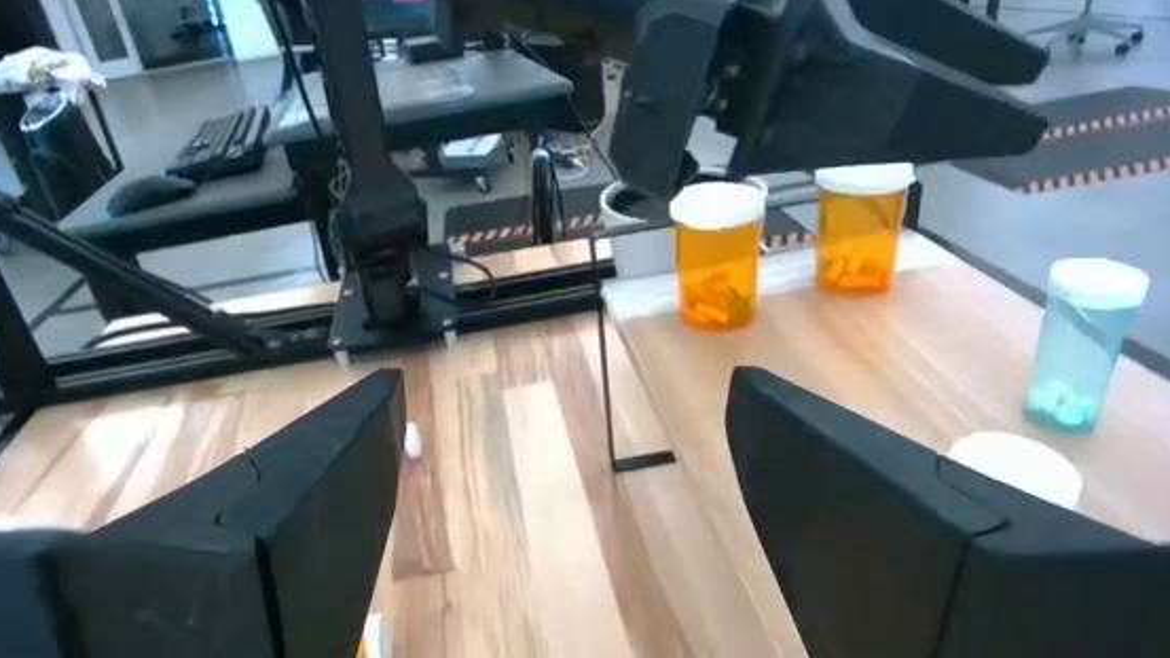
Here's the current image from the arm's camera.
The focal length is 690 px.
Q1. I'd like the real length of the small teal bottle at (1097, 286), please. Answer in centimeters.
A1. The object referred to as the small teal bottle at (1097, 286) is roughly 6.6cm long.

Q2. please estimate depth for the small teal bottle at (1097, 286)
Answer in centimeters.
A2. The range from the camera to the small teal bottle at (1097, 286) is 23.7cm.

